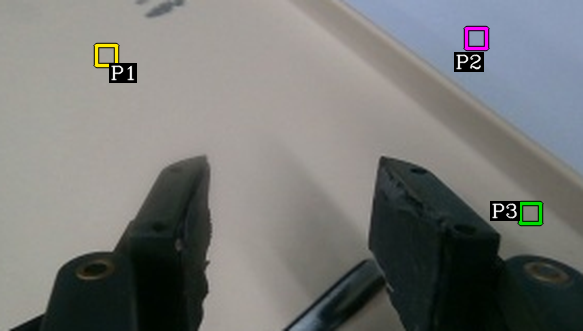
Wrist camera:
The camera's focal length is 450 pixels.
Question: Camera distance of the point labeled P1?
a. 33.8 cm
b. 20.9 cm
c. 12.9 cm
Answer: b. 20.9 cm

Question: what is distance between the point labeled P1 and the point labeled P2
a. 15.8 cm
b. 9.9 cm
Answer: a. 15.8 cm

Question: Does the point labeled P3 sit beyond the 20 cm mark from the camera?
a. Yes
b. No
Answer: b. No

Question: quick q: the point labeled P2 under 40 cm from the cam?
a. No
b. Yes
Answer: b. Yes

